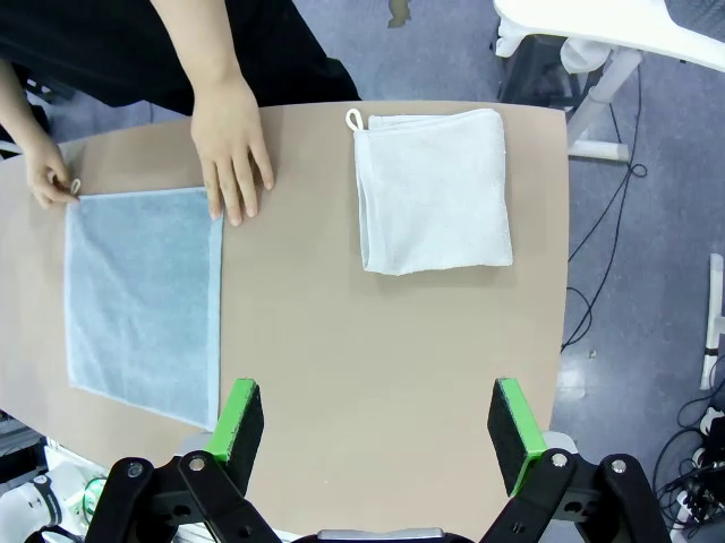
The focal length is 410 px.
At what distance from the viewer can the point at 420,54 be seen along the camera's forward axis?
1346 millimetres

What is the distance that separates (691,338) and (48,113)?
134.70 inches

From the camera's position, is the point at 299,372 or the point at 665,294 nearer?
the point at 299,372

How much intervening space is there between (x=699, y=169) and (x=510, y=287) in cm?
135.8

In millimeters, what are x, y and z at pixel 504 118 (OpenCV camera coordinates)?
(170, -200, 455)

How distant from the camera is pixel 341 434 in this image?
497 mm

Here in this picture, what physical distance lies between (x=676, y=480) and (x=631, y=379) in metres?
0.526

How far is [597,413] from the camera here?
123.5 centimetres

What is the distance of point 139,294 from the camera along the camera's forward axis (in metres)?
0.559

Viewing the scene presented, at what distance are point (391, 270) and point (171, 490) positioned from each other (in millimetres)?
374

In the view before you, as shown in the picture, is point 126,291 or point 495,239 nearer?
point 495,239

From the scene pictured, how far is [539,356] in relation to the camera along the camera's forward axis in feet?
1.469

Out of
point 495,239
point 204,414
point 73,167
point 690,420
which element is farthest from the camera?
point 690,420

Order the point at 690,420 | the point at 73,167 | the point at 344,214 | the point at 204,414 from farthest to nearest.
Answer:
the point at 690,420 → the point at 73,167 → the point at 204,414 → the point at 344,214

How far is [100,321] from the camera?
0.581 metres

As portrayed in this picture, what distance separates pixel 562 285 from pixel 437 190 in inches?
7.22

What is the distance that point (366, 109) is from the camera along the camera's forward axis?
0.489 metres

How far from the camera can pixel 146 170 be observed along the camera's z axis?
21.96 inches

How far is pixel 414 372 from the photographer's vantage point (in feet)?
1.568

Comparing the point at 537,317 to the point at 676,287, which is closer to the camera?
the point at 537,317

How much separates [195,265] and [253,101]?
0.777 feet

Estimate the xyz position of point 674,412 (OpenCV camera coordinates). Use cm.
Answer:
(115.7, 49.0, 116.3)

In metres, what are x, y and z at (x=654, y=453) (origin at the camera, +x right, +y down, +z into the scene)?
(1.094, 0.651, 1.178)
